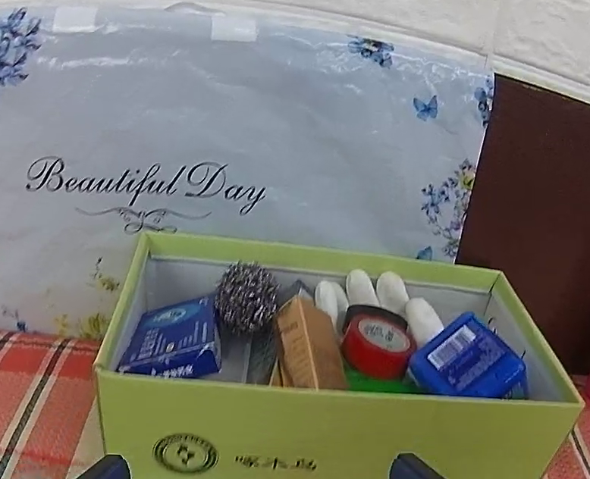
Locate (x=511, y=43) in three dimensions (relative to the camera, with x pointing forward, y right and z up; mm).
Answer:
(399, 168, 157)

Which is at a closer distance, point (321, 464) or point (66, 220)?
point (321, 464)

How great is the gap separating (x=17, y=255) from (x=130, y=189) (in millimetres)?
110

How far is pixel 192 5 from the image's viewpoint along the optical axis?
36.7 cm

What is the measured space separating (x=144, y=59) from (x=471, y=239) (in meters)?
0.280

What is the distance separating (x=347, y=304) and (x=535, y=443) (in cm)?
16.8

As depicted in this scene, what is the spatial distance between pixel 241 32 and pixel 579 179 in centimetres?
28.7

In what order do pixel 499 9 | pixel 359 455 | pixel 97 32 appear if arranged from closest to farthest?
pixel 359 455 → pixel 97 32 → pixel 499 9

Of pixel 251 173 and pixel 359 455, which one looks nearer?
pixel 359 455

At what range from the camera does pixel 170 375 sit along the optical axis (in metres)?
0.302

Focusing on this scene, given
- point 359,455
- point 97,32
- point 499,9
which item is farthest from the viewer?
point 499,9

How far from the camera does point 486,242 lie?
1.441 ft

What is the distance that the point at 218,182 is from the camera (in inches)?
15.70

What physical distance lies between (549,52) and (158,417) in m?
0.389

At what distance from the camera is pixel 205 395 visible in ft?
0.890

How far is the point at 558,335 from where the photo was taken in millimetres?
481

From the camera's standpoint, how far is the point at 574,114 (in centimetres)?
40.3

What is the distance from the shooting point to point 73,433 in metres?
0.330

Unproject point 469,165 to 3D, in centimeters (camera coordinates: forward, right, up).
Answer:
(41.3, 13.2, 5.9)

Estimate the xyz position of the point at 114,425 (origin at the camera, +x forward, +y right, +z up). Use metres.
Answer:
(0.279, -0.096, -0.098)

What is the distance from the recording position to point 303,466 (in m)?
0.302

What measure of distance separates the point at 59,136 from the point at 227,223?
139mm

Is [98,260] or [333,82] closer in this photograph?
[333,82]
